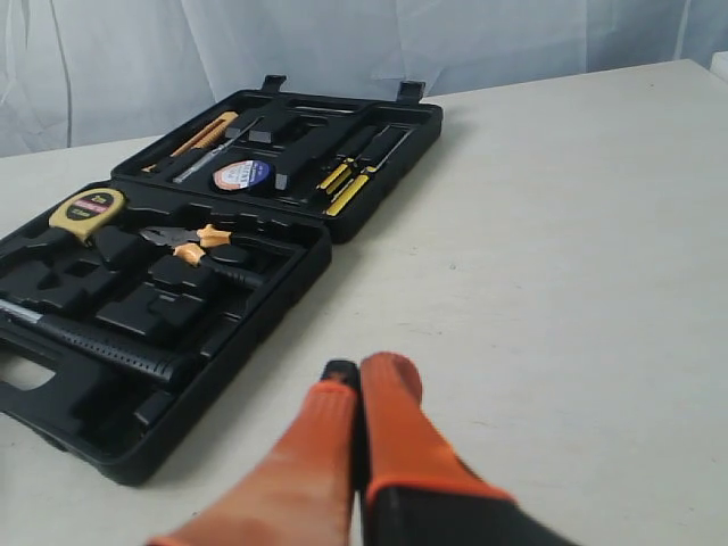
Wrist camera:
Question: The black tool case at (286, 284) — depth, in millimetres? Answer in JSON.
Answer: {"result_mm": 383}

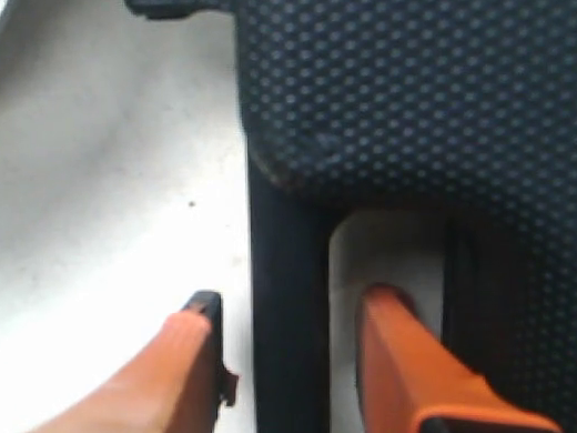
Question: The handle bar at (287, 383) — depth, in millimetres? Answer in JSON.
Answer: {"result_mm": 114}

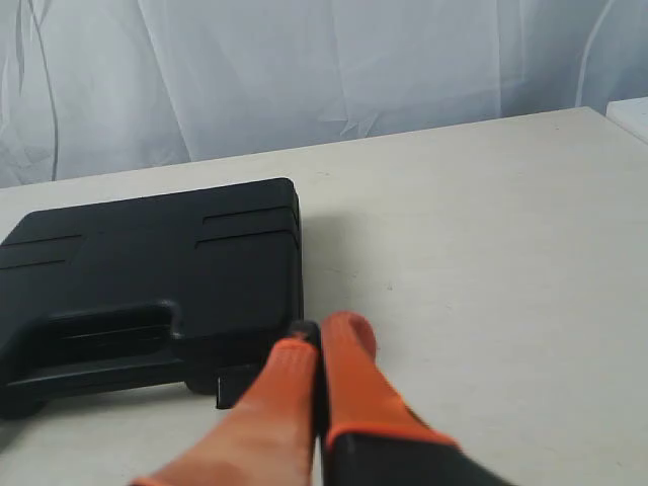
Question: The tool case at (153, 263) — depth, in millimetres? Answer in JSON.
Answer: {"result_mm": 394}

